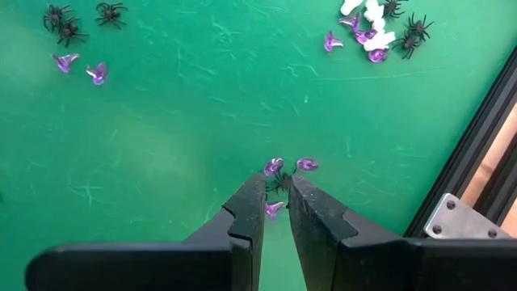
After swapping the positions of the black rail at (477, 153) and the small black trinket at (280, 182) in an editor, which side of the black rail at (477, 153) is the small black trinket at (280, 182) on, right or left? Right.
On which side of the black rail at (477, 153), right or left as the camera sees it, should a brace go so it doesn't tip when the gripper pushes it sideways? Right.
